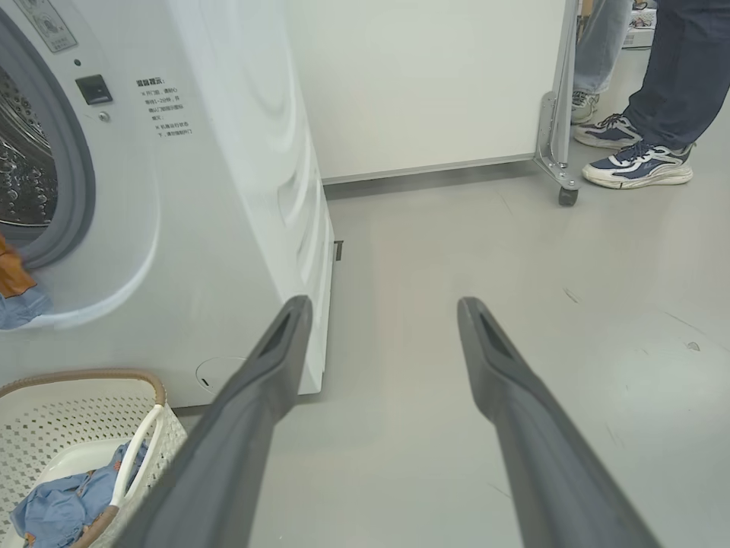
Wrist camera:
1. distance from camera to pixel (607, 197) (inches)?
37.0
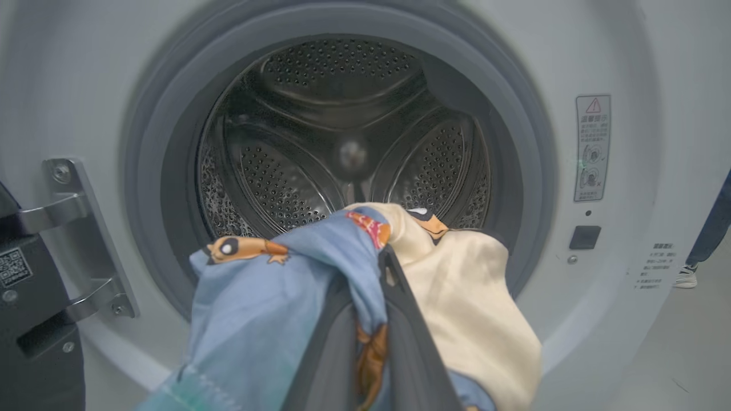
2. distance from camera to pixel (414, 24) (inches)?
6.4
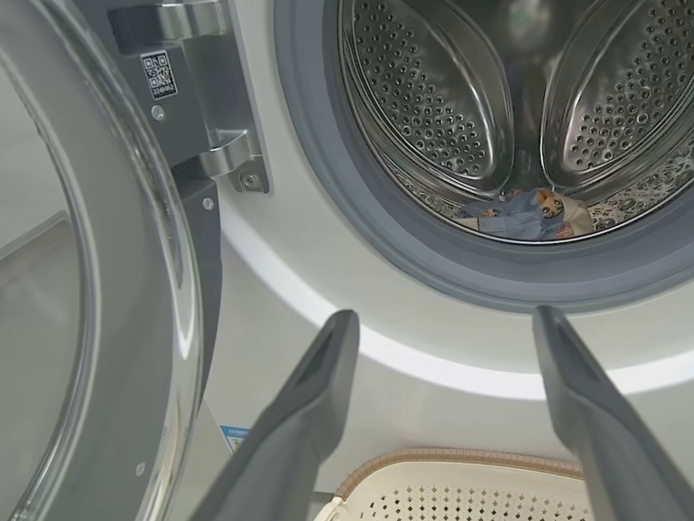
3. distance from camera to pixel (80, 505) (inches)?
8.2
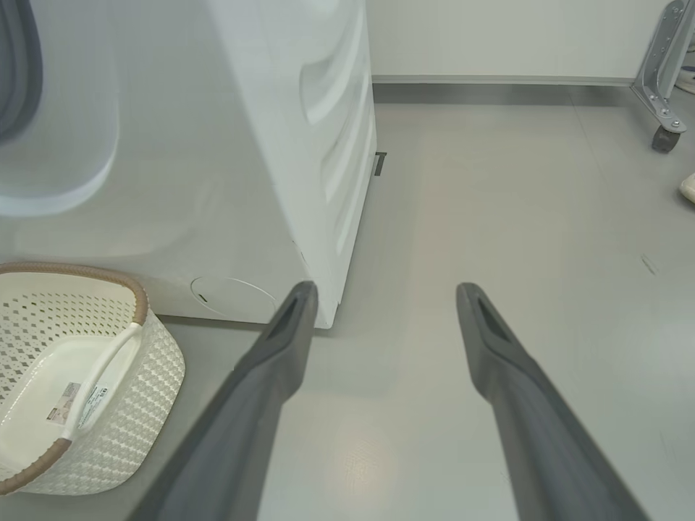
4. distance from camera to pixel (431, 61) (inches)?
30.7
